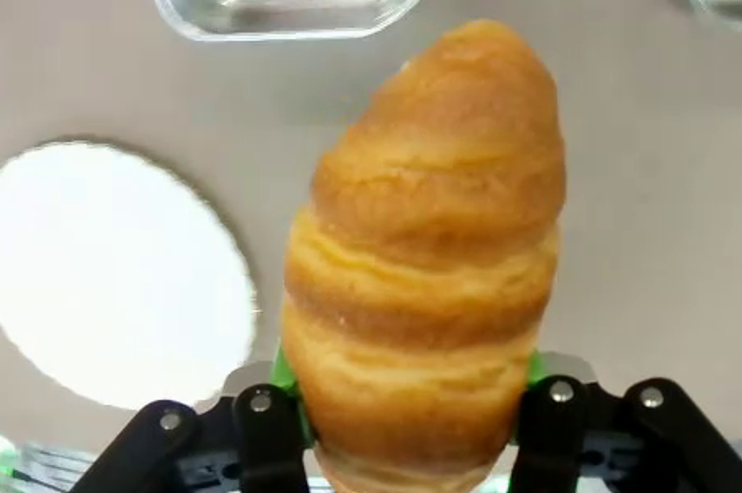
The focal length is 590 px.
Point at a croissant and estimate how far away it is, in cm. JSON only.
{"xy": [422, 250], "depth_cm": 10.3}
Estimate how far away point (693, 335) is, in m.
0.402
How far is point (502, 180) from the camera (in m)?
0.102
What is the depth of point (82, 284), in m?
0.384
